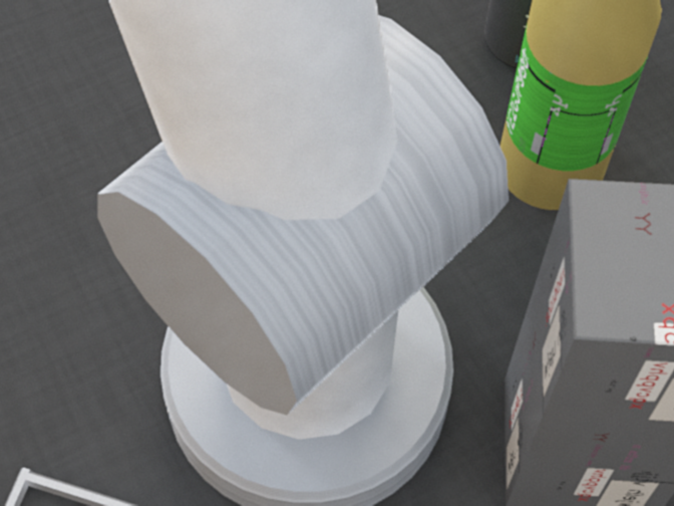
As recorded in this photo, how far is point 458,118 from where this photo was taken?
0.473m

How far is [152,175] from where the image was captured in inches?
18.02

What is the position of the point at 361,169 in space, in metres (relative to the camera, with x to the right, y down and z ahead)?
(0.009, -0.029, 0.444)

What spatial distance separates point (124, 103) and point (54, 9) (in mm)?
85

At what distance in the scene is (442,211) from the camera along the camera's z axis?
476 millimetres

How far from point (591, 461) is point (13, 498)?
27.7 centimetres

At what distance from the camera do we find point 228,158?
1.388 ft

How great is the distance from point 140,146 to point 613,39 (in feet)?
0.920

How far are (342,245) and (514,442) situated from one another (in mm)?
201

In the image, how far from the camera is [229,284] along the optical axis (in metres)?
0.434

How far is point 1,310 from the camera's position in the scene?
678 mm

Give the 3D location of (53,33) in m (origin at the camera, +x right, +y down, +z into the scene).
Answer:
(-0.171, -0.132, 0.769)

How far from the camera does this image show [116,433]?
64.6 centimetres

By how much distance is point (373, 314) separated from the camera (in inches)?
18.71

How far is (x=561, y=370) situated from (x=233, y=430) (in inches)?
7.40

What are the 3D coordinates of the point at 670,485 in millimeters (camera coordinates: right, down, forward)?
(152, 106, 587)

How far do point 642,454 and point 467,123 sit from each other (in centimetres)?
17.7

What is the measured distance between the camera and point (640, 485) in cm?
59.0
